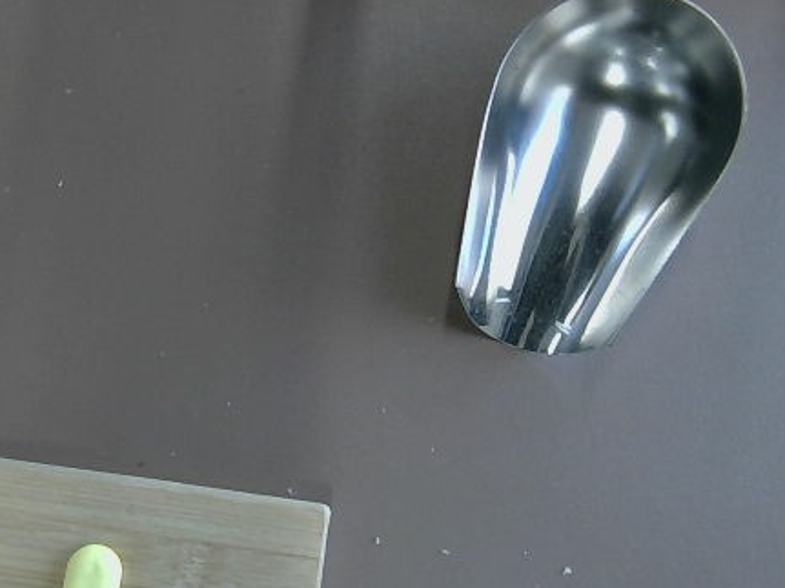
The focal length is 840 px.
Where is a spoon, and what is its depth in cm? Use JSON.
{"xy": [614, 106], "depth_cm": 34.4}
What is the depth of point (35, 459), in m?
0.364
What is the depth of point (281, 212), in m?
0.368
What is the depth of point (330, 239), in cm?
36.7
